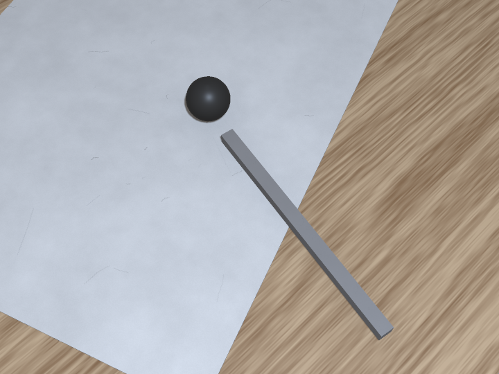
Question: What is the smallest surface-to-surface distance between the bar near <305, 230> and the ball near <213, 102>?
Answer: 16mm

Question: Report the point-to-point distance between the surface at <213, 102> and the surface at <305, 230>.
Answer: 147mm

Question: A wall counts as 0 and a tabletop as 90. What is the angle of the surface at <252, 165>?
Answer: 90 deg

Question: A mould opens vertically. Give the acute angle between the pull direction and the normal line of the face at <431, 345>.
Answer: 0 deg

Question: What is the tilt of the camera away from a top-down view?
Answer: 30 deg

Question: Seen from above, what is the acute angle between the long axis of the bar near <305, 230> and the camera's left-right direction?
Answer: 56 deg

